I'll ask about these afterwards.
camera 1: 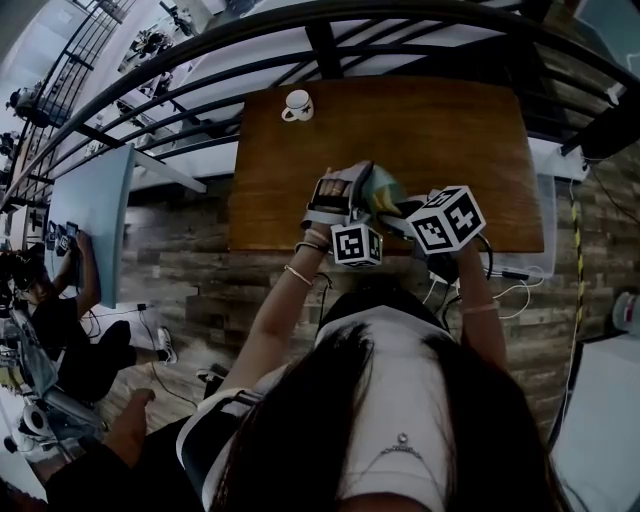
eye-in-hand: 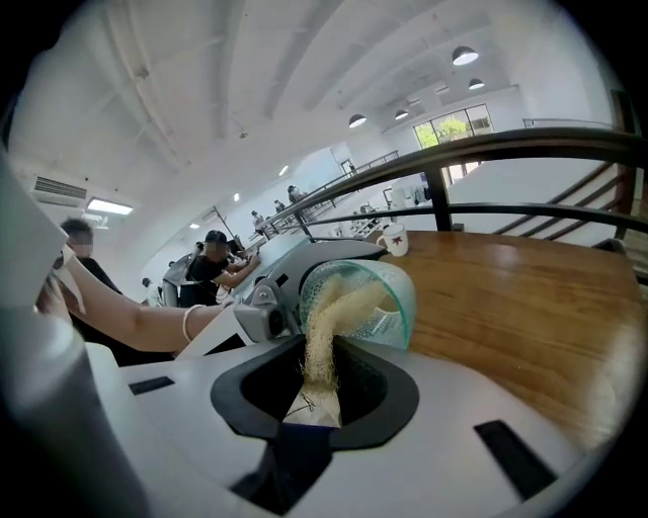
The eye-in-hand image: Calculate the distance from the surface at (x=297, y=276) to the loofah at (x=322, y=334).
6 cm
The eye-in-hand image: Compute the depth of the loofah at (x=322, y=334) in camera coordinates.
9 cm
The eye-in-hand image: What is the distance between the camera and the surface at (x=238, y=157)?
304 cm
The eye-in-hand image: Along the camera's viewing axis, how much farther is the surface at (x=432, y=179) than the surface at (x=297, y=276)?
31 cm
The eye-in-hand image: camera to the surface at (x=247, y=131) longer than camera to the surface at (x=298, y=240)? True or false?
True
